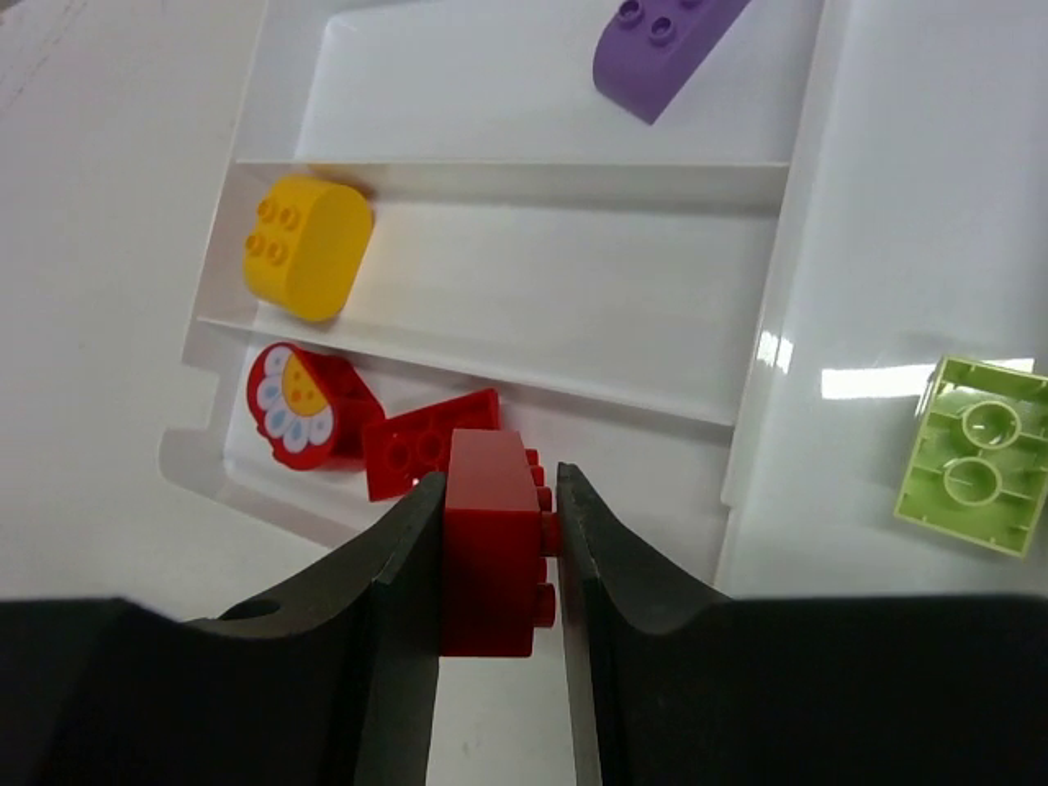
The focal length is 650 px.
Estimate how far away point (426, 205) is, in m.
0.30
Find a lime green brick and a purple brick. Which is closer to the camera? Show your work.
Lime green brick: at (976, 474), depth ≈ 17.2 cm
Purple brick: at (657, 41), depth ≈ 22.9 cm
Depths: 17.2 < 22.9
Closer: lime green brick
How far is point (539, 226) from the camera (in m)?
0.27
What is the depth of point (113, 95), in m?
0.44
